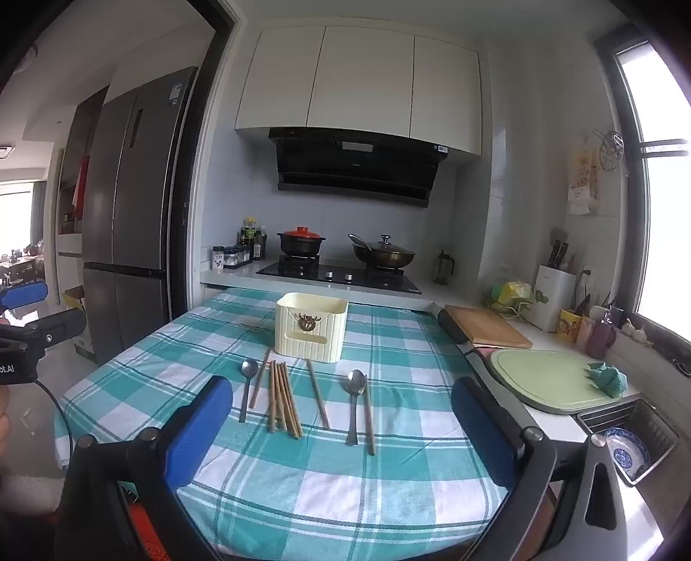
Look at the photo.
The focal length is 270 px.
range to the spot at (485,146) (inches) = 39.9
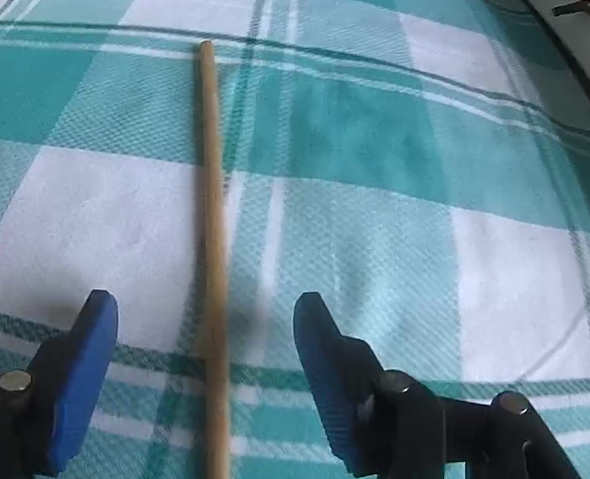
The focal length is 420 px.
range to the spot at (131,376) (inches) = 4.6
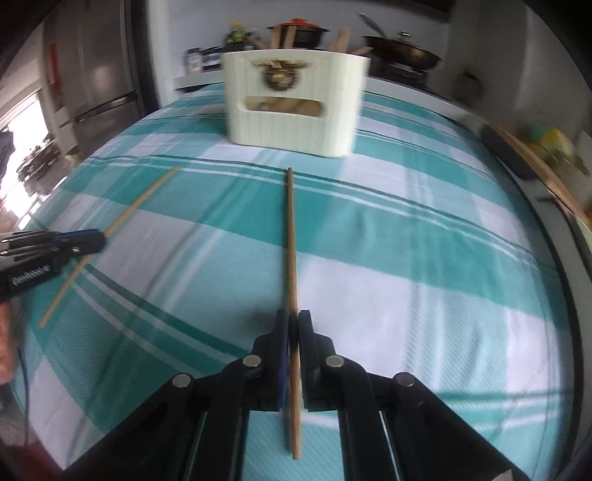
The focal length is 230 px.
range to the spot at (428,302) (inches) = 5.3
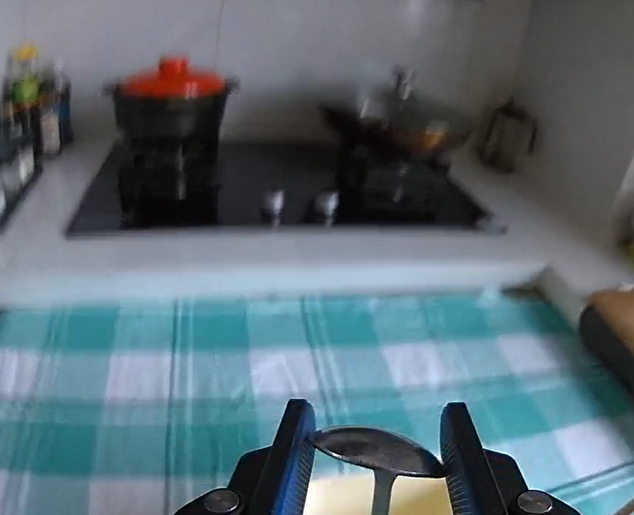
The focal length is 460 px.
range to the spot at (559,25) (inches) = 36.3
